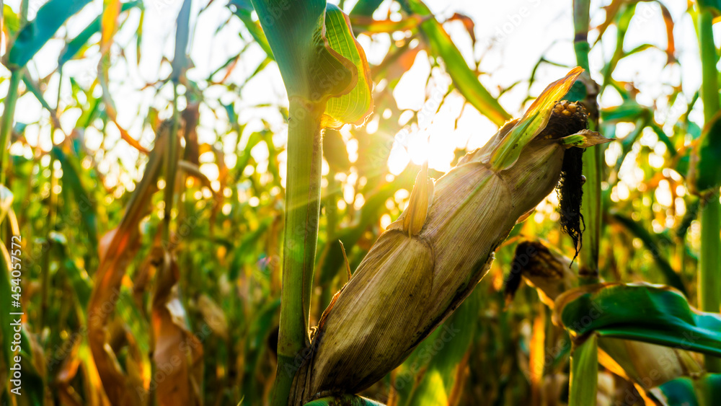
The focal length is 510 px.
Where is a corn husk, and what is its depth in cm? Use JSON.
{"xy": [437, 252], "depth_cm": 29.7}
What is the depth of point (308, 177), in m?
0.291
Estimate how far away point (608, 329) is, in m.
0.367
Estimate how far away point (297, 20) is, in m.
0.282
